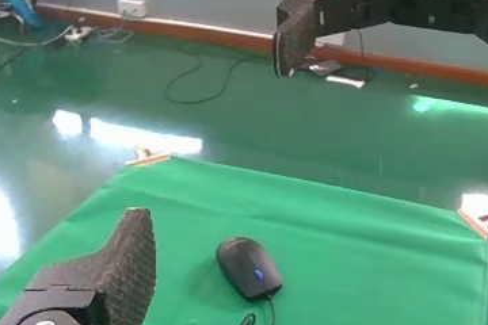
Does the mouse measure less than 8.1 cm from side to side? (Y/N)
Y.
